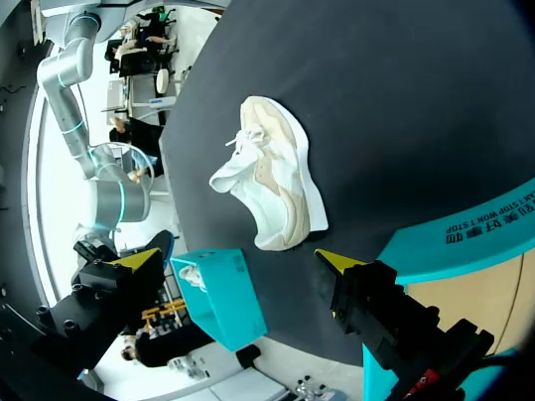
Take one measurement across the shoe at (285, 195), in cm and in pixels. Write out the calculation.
Actual size ≈ 20.8 cm
Endpoints: (238, 132), (313, 232)
Size in pixels = √((313 - 238)² + (232 - 132)²) = 125 px
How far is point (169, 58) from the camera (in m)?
3.19
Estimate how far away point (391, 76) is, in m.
0.20
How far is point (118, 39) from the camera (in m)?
3.39
